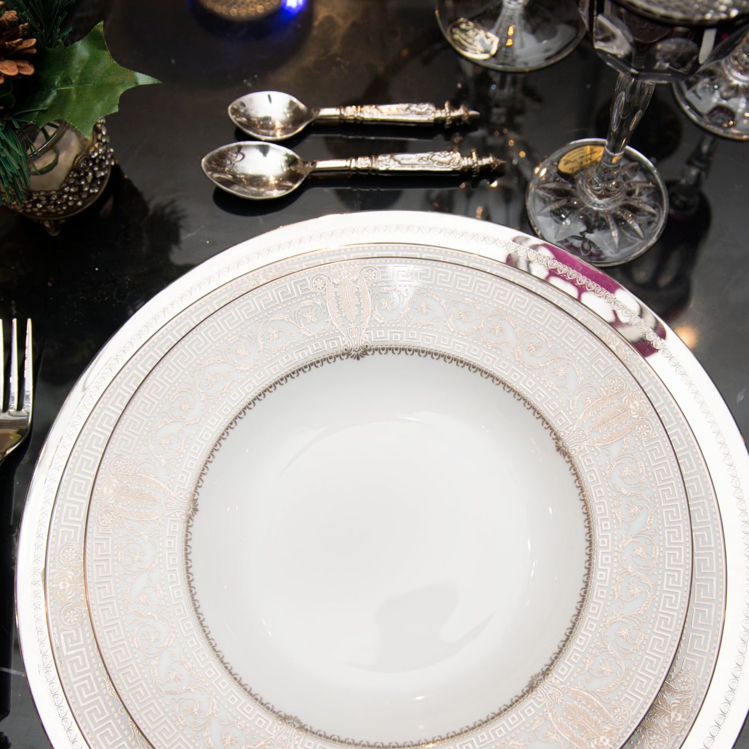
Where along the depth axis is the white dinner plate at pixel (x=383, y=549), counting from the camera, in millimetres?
424 mm or so.
